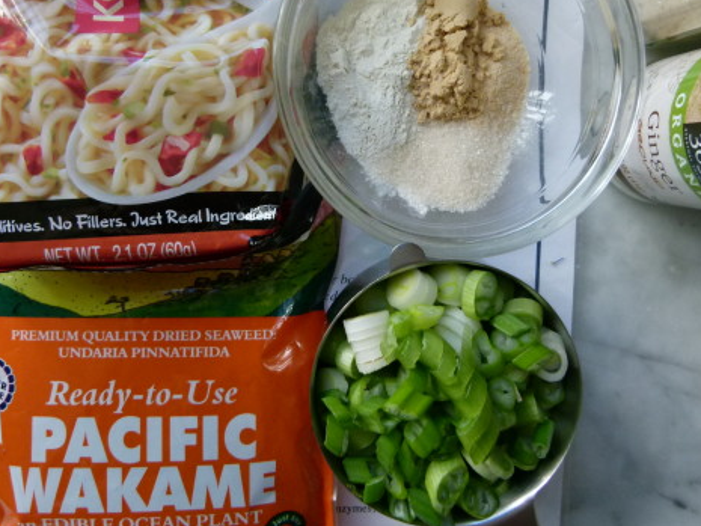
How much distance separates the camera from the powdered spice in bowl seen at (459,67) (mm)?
roughly 287 mm
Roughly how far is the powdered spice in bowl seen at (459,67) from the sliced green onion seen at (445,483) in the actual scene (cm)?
roughly 12.4 cm
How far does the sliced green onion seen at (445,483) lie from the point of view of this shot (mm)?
roughly 278 mm
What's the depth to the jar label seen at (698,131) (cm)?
roughly 27.7 cm
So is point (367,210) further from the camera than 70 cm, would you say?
no
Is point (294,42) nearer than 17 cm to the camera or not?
no
